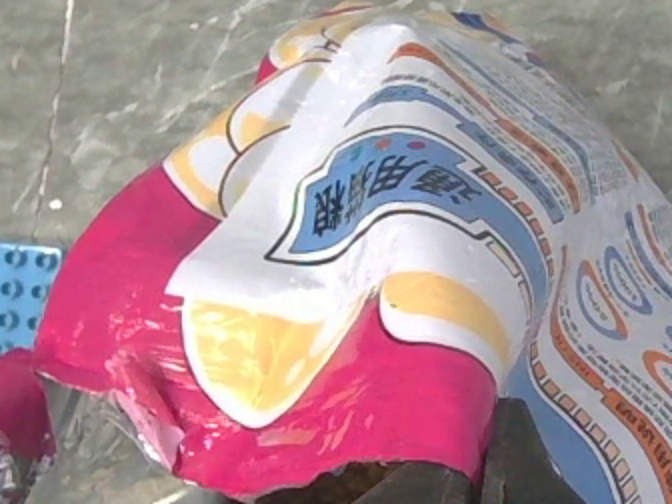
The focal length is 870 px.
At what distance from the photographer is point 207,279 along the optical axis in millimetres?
178

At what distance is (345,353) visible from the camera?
15.0 centimetres

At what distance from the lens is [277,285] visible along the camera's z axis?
17.0 centimetres

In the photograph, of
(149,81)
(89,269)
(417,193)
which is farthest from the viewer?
(149,81)

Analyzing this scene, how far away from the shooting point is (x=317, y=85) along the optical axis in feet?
0.737

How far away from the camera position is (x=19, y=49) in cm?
52.4

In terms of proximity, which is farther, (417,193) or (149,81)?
(149,81)

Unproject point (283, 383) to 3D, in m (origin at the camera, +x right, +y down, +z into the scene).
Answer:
(-0.009, 0.023, 0.156)

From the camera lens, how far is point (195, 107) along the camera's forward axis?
19.67 inches

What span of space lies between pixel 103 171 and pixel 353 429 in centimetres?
39.7

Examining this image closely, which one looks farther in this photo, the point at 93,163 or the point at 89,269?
the point at 93,163

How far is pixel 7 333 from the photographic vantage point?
1.591ft

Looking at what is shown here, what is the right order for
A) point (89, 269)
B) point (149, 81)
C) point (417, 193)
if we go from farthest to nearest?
point (149, 81), point (89, 269), point (417, 193)

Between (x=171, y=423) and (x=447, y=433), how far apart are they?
0.206 feet

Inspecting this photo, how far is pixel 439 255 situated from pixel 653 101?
34.0 cm

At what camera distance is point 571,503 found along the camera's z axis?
0.090 metres

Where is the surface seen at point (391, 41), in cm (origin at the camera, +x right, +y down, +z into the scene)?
(1.5, -5.5, 23.1)

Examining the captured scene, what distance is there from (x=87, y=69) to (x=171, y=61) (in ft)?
0.151

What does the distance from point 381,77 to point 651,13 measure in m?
0.300

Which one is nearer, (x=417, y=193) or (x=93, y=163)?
(x=417, y=193)

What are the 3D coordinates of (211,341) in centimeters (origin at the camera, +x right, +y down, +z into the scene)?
(-2.2, 1.7, 16.9)

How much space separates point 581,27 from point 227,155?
31.0 cm

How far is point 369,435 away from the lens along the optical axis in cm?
13.1
